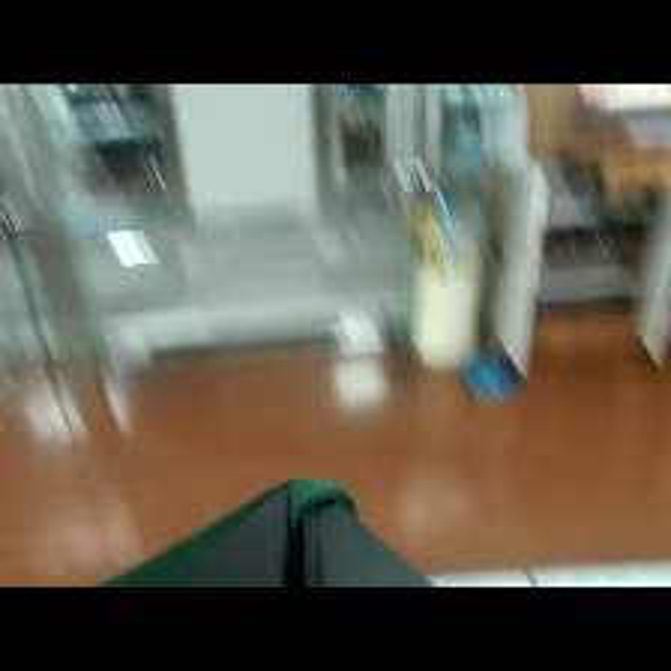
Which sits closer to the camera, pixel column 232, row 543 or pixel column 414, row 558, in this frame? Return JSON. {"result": "pixel column 232, row 543"}
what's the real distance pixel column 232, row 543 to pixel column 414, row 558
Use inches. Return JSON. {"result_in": 29.7}
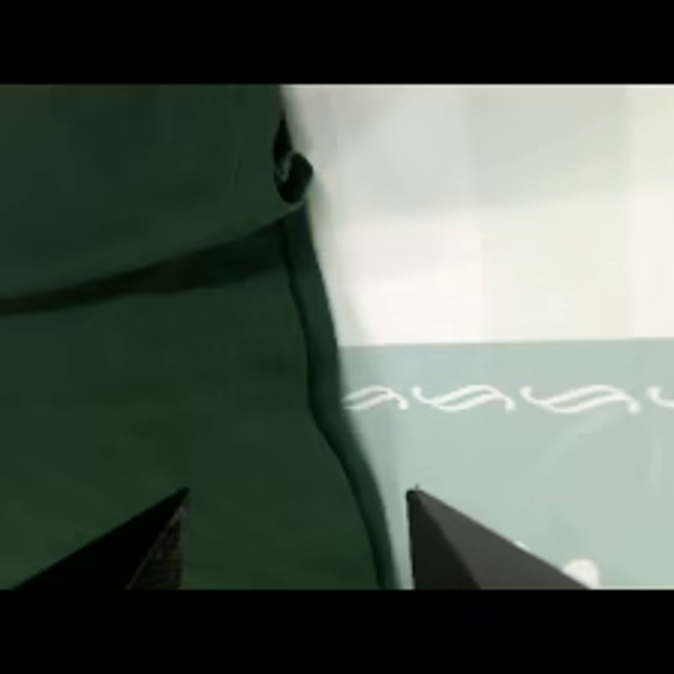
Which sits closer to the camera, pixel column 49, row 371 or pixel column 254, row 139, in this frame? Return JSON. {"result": "pixel column 254, row 139"}
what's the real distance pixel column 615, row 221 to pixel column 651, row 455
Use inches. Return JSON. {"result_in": 2.9}
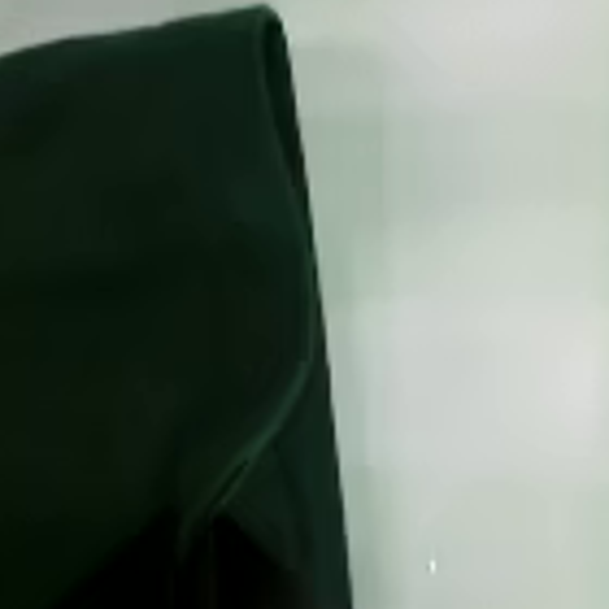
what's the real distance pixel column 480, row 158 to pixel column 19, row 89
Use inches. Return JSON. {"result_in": 3.9}
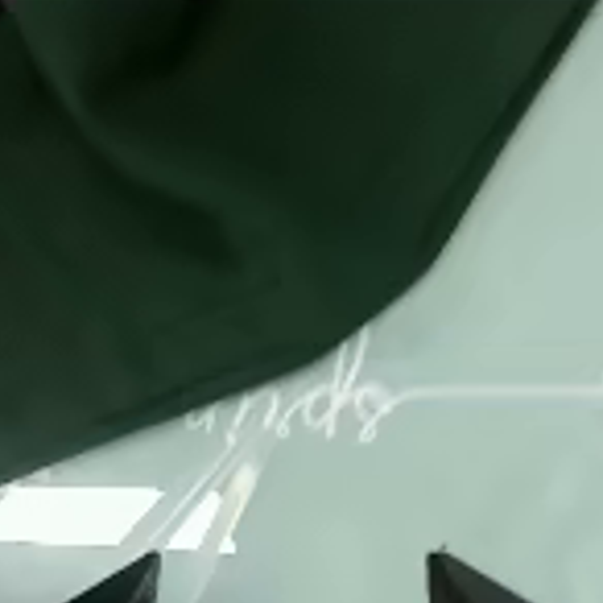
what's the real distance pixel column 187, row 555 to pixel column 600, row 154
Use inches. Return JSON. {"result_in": 8.4}
